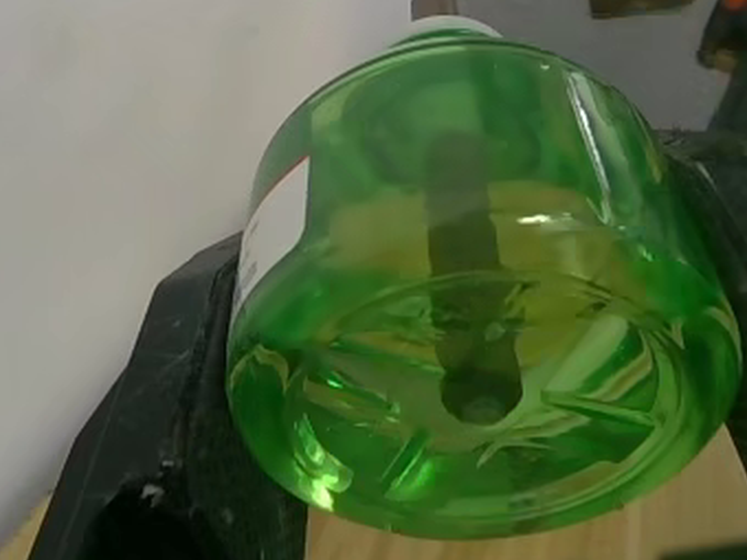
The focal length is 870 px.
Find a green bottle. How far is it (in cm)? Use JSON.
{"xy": [484, 343], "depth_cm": 7.2}
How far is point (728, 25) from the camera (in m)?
0.26
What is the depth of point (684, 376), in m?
0.07
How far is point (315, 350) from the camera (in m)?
0.07
